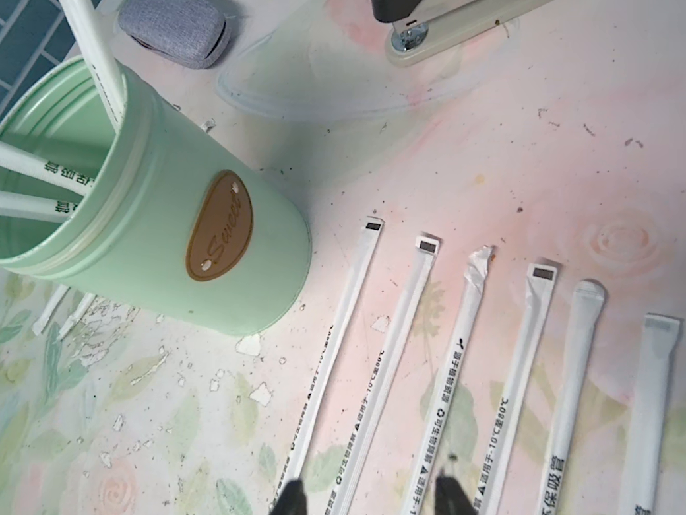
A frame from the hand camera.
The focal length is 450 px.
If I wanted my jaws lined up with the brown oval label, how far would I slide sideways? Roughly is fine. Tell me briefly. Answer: Best guess: 7 centimeters to the left.
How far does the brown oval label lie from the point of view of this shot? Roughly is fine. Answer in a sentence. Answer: It's 24 centimeters away.
